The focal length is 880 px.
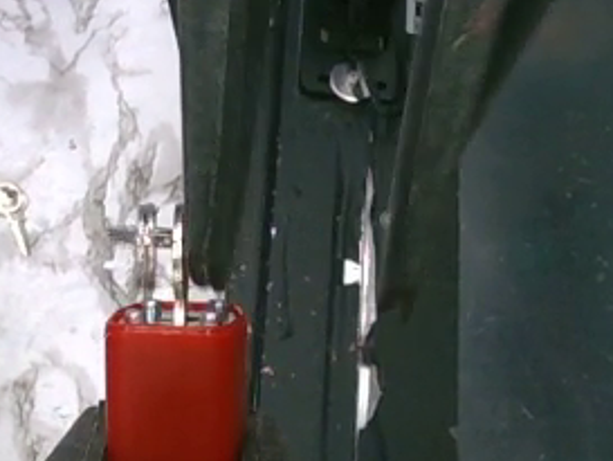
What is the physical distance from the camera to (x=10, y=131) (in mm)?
552

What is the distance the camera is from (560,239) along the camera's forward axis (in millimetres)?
596

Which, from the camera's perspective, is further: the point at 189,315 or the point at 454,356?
the point at 454,356

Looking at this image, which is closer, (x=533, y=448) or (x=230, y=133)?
(x=230, y=133)

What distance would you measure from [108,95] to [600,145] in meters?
0.33

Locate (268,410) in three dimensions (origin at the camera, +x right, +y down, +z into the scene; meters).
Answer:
(-0.023, 0.108, 0.524)

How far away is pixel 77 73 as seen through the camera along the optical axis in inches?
22.60

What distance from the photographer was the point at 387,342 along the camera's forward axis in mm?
549

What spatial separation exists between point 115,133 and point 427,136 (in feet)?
1.55

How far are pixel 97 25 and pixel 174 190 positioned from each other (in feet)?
0.41

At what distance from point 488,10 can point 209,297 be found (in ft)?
0.17

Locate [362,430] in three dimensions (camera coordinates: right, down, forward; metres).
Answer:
(0.033, 0.121, 0.527)

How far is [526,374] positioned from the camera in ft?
1.83

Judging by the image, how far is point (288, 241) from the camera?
0.56 m

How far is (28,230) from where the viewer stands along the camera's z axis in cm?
53.2

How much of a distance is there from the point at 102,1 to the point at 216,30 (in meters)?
0.51

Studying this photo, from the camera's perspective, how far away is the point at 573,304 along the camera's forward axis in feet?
1.91

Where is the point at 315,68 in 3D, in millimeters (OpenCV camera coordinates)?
(4, -106, 600)

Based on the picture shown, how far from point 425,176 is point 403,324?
0.45 meters

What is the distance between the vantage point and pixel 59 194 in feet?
1.78
